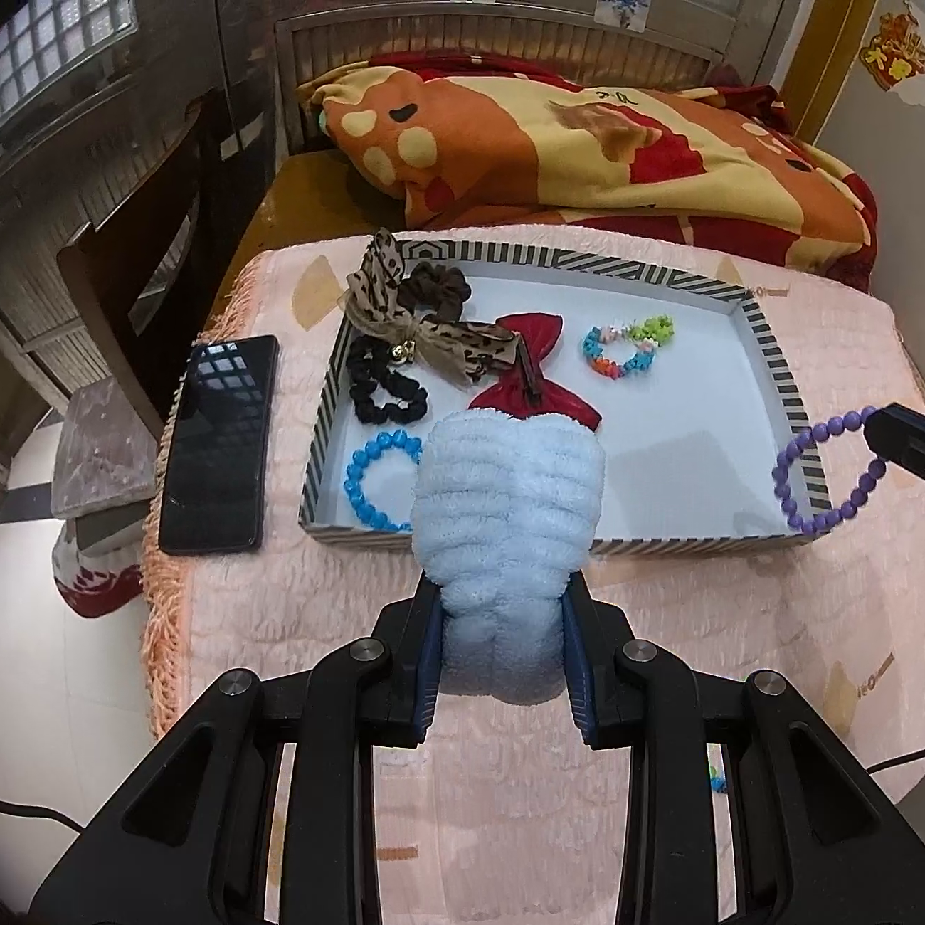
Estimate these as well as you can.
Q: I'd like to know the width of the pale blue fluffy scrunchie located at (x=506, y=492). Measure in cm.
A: 4.1 cm
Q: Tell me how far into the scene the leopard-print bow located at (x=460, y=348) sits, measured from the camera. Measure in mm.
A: 277 mm
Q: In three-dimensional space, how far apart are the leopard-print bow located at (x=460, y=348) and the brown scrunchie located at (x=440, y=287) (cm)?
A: 5.4 cm
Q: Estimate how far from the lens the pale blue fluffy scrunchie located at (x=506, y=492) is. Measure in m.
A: 0.100 m
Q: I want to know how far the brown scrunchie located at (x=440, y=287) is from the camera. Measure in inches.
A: 11.4 in
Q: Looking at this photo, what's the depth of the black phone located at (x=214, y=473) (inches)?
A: 9.1 in
